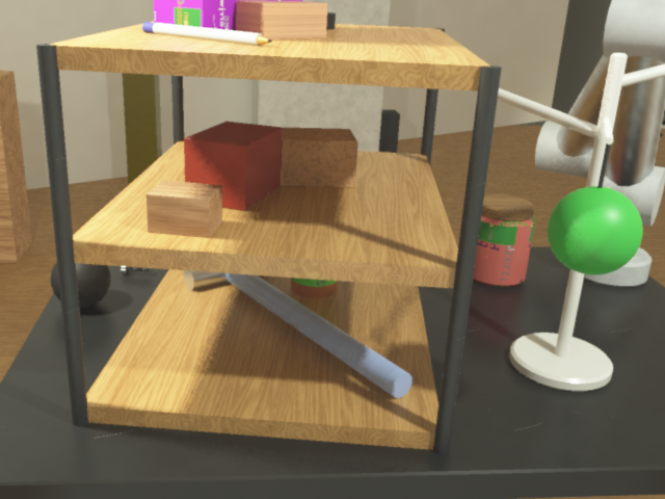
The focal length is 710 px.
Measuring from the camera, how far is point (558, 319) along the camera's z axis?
2.813 ft

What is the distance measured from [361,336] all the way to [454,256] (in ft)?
0.703

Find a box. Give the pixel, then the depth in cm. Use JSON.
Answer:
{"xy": [318, 157], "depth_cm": 72.1}

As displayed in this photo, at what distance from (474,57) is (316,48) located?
122 mm

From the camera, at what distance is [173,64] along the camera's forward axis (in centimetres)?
50.0

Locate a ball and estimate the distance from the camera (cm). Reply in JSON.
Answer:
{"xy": [594, 230], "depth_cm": 51.2}

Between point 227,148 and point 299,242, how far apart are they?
0.120 metres

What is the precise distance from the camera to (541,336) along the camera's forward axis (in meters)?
0.784

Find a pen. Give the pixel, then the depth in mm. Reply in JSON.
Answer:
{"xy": [206, 33], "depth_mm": 576}

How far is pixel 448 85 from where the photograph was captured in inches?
19.61

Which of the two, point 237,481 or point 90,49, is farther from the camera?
point 237,481

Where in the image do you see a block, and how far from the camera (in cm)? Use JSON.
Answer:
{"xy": [282, 19], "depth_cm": 61.0}

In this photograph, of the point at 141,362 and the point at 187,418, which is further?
the point at 141,362

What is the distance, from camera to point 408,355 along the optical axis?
72.3 cm

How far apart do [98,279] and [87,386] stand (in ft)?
0.529

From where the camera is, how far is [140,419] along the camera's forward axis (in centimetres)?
61.0

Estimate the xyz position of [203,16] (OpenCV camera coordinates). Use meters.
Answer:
(-0.108, -0.195, 0.591)

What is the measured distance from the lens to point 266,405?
62.4 centimetres

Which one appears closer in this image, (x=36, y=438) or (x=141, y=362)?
(x=36, y=438)

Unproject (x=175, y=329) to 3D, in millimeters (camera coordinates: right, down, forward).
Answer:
(-167, 84, 746)

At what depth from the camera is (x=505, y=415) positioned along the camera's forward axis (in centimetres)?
66.3
